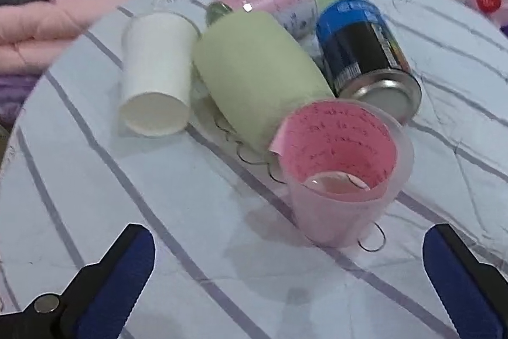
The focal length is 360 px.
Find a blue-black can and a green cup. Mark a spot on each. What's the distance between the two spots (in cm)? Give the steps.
Blue-black can: at (367, 56), depth ≈ 23.7 cm
Green cup: at (255, 80), depth ≈ 22.2 cm
Offset across the image ≈ 7.6 cm
Depth offset = 23.7 − 22.2 = 1.5 cm
Straight-line distance = √(offset across the image² + depth offset²) = √(7.6² + 1.5²) = 7.7 cm
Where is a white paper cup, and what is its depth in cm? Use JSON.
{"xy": [154, 80], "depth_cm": 23.7}
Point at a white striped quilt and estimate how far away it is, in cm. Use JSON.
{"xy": [235, 299], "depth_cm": 18.0}
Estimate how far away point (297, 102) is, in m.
0.208
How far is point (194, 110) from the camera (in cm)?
28.4
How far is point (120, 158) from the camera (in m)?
0.248
